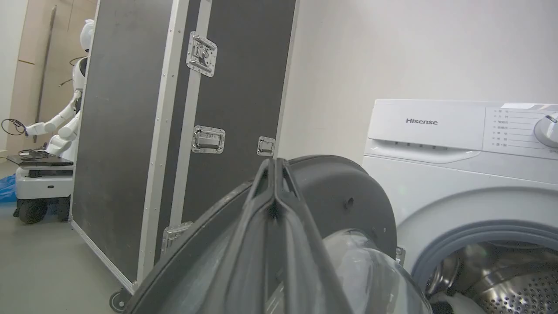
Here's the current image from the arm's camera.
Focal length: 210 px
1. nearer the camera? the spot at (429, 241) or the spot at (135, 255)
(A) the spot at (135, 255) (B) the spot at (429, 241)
(B) the spot at (429, 241)
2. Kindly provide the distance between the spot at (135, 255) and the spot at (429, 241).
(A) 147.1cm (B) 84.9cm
(B) 84.9cm
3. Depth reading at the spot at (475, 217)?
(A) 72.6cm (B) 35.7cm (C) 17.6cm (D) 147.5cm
(B) 35.7cm
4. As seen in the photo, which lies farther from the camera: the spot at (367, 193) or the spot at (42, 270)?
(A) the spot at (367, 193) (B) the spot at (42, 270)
(B) the spot at (42, 270)
